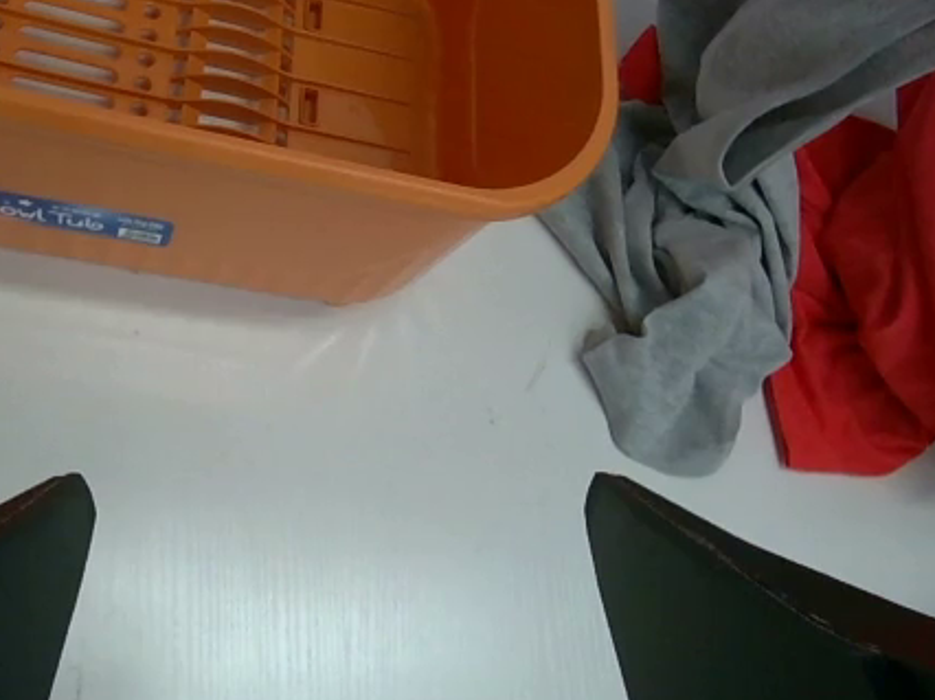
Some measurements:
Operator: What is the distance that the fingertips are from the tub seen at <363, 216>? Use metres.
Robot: 0.21m away.
